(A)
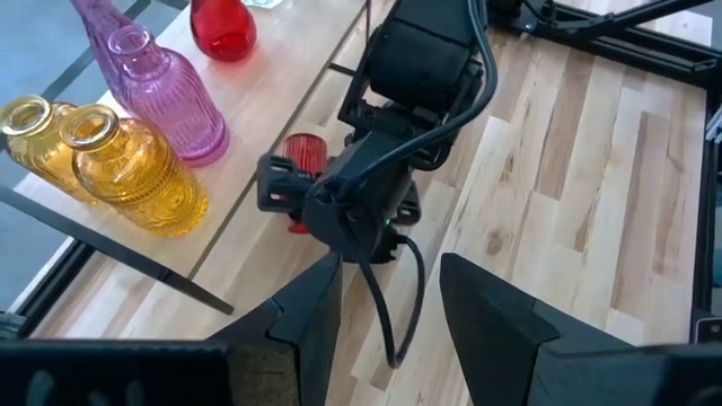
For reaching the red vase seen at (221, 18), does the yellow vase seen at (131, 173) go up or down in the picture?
Up

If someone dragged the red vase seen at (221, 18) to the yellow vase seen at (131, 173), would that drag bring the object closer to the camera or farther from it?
Closer

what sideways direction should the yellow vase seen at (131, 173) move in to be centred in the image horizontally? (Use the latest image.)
Right

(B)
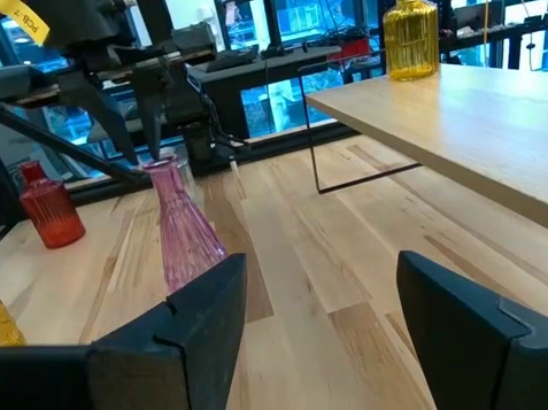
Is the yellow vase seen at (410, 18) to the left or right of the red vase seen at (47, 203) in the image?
Right

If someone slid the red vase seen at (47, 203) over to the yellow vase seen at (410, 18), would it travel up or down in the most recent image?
Up

